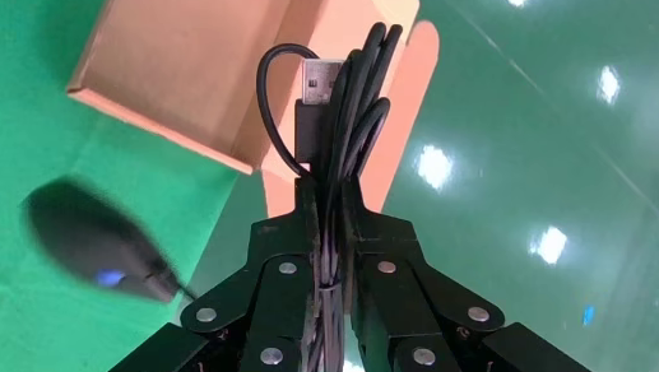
Please report the distance between the lens and the box at pixel [198, 9].
Options: 32.4cm | 48.9cm
=> 48.9cm
Let me know the depth of the surface at [3, 54].
Options: 91.1cm | 19.1cm | 41.7cm | 8.7cm
=> 41.7cm
I'm wondering how far the surface at [8, 367] is from the box at pixel [198, 9].
Options: 14.4cm | 35.0cm | 22.4cm
=> 35.0cm
I want to know how far the surface at [8, 367] is from the camera.
Options: 89.7cm | 178.9cm | 45.0cm
=> 45.0cm
distance from camera to the surface at [17, 163]?
Options: 11.0cm | 43.6cm | 86.7cm | 21.9cm
=> 43.6cm
